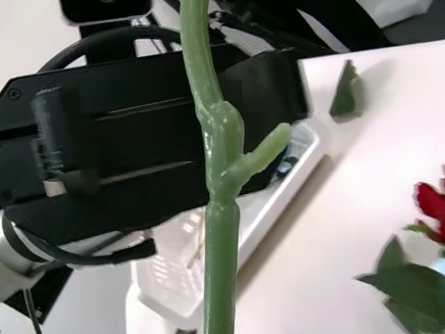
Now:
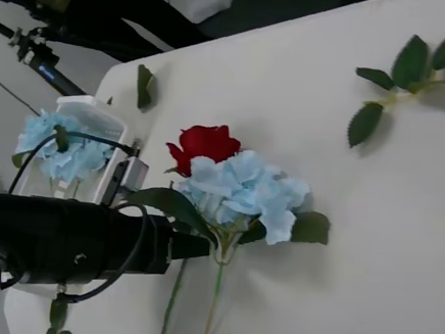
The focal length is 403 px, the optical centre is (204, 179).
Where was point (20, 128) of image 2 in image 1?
hidden
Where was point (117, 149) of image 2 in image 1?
[299, 166]
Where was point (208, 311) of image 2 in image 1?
out of view
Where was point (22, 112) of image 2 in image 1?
hidden
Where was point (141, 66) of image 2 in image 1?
[348, 63]
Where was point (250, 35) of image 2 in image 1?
out of view
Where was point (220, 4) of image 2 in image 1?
[416, 7]
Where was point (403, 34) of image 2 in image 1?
out of view
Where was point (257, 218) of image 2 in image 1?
out of view
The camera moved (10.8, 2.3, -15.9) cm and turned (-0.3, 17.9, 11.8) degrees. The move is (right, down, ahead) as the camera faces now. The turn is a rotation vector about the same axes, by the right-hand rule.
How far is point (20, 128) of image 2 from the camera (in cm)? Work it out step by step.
Match in image 1: hidden, so can't triangulate
Depth ≈ 221.0 cm
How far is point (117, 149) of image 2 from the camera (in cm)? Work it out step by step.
Match in image 1: (299, 166)
Lens distortion: small
Corrected for the turn = (299, 166) rotated by (0.3, -17.9, -11.8) degrees = (167, 158)
Disparity in x = 167 - 117 = 50 px
Pixels from centre = 167 - 204 = -37 px
Depth = (focal length × move right - pixels from centre × move ahead) / disparity = (403 × 10.8 - (-37) × (-15.9)) / 50 = (4352.4 - 588.3) / 50 = 3764.1 / 50 = 75.3 cm
